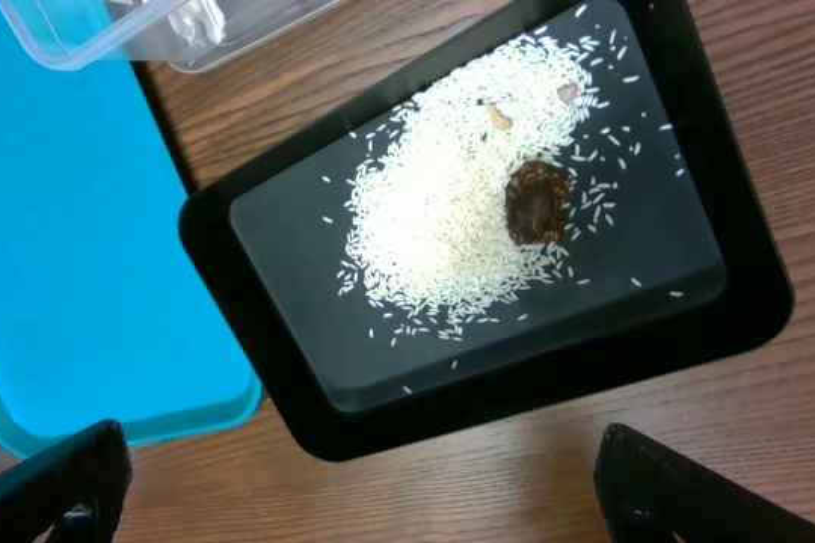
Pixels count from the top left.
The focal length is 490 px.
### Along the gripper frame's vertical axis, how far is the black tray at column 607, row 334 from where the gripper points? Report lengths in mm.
down 75

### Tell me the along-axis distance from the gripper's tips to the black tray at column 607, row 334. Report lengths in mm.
163

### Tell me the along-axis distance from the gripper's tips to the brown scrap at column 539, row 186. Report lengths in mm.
166

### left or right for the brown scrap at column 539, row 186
right

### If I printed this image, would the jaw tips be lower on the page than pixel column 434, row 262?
Yes

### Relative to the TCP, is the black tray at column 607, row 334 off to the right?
Yes

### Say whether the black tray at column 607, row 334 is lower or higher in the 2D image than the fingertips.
Higher

